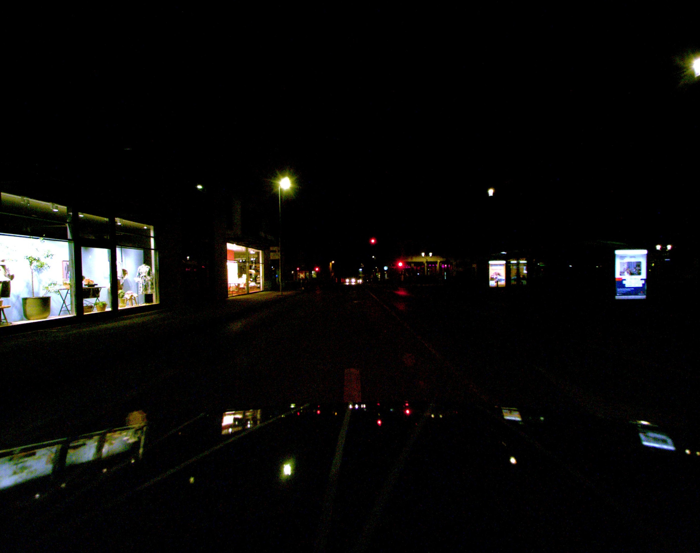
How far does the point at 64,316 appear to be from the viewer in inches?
303

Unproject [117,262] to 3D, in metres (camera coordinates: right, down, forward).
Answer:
(-8.89, -0.65, 9.36)

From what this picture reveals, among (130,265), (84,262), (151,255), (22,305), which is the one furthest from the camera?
(151,255)

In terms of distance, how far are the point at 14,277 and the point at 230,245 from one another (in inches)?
421

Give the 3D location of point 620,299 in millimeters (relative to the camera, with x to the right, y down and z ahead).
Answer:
(10197, 776, 9322)

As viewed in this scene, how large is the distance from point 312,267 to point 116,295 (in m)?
44.5

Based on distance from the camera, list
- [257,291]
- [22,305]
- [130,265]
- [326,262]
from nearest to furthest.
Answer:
1. [22,305]
2. [130,265]
3. [257,291]
4. [326,262]

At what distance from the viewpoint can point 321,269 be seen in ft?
173

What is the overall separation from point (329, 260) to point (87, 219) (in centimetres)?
5569

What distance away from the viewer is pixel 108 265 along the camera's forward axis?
8.23m

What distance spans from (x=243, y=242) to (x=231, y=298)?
147 inches

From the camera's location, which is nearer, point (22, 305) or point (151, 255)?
point (22, 305)

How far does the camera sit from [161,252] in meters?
10.5

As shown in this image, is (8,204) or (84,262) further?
(84,262)

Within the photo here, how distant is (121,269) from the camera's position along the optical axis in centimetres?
958

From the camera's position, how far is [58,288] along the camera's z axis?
7.55 m

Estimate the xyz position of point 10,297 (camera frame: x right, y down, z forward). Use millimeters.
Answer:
(-9043, 499, 6528)

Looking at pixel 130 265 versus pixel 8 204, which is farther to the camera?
pixel 130 265

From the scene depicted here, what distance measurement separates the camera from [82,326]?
7448mm

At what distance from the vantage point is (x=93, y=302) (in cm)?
804

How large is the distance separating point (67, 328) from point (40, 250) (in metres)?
2.38

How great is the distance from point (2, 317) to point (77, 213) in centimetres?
324

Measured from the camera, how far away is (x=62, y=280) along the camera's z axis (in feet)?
25.2
